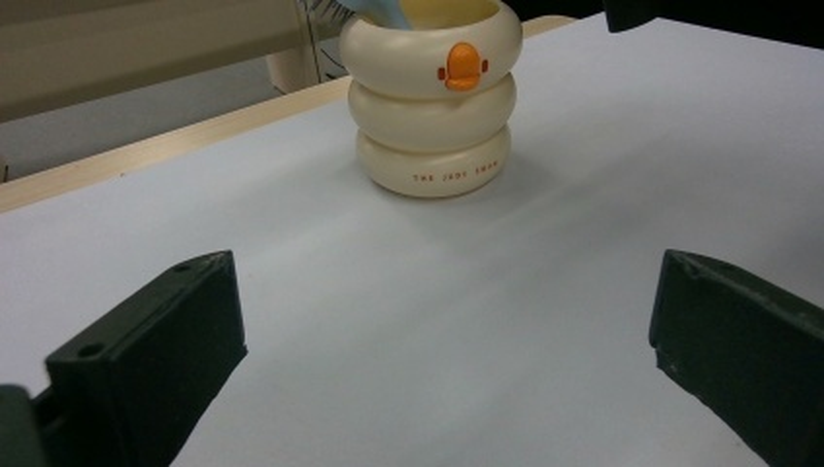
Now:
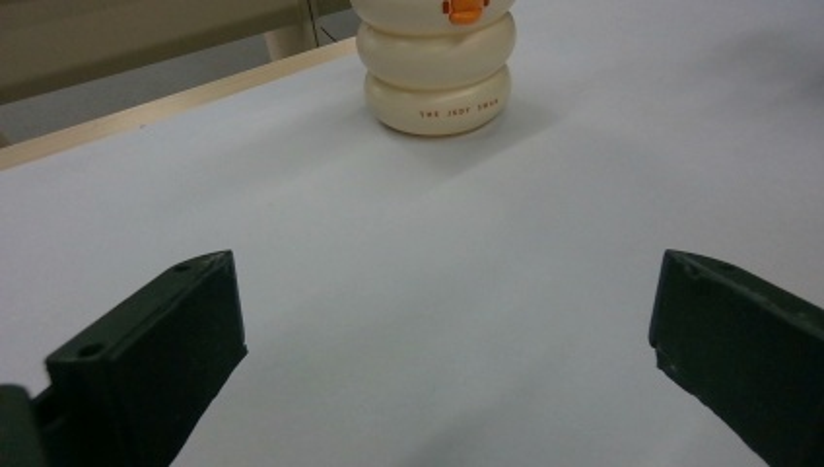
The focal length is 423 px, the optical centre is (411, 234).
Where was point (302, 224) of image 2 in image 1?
[284, 300]
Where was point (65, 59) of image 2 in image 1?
[64, 80]
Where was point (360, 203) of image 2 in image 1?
[348, 275]
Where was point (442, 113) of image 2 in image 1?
[437, 177]
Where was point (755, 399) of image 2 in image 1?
on the gripper
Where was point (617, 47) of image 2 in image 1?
[619, 97]
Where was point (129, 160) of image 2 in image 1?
[106, 215]
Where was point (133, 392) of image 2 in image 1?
on the gripper
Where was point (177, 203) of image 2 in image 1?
[153, 269]
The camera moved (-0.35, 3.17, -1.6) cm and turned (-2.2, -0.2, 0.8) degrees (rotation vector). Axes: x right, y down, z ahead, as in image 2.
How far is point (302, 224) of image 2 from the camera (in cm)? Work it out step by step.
In image 1: (284, 300)
Lens distortion: small
With the camera's turn undone = (284, 300) rotated by (2.2, 0.2, -0.8) degrees = (287, 285)
Disparity in y = 285 - 224 = 61 px
Pixels from centre = 285 - 234 = 51 px
Depth = (focal length * move down - pixels from centre * move ahead) / disparity = (423 * 3.17 - 51 * (-1.6)) / 61 = (1340.91 - (-81.6)) / 61 = 1422.51 / 61 = 23.3 cm
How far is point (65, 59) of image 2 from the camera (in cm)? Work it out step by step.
In image 1: (64, 80)
Lens distortion: small
With the camera's turn undone = (64, 80) rotated by (2.2, 0.2, -0.8) degrees = (59, 67)
Disparity in y = 67 - 59 = 8 px, too small to triangulate
Depth ~ 125.2 cm
